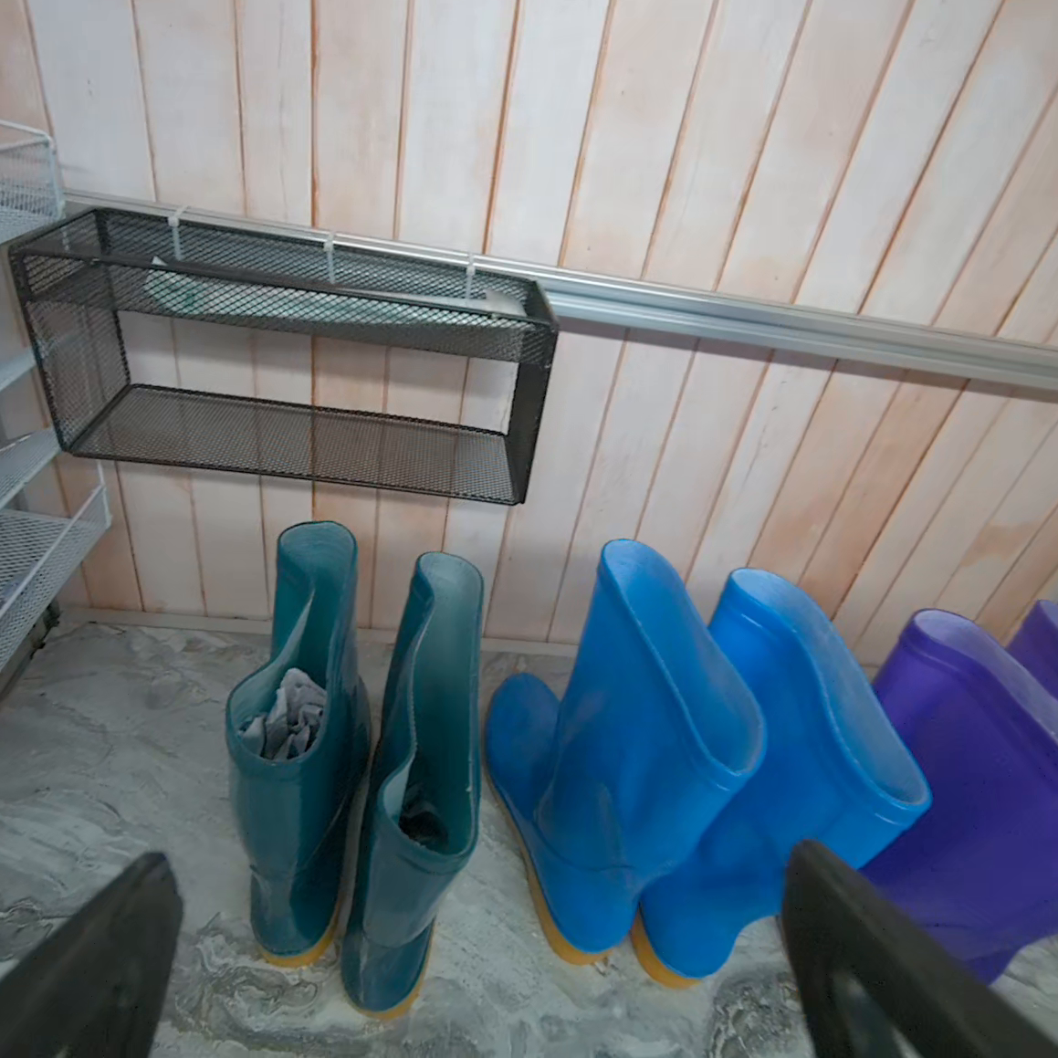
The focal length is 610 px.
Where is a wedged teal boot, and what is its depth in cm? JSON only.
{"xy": [292, 797], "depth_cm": 27.7}
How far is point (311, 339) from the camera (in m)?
0.543
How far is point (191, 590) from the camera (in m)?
0.657
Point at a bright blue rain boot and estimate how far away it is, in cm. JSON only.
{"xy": [621, 767], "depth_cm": 35.8}
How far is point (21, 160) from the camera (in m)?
0.434
